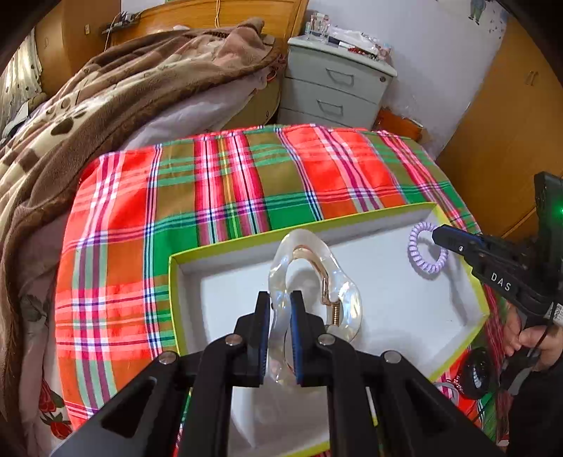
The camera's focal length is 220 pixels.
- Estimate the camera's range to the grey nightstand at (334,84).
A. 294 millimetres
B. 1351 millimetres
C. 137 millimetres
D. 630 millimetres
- D
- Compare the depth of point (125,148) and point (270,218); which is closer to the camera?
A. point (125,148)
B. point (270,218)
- B
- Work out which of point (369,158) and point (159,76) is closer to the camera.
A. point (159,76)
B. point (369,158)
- B
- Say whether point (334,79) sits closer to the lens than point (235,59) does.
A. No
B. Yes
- A
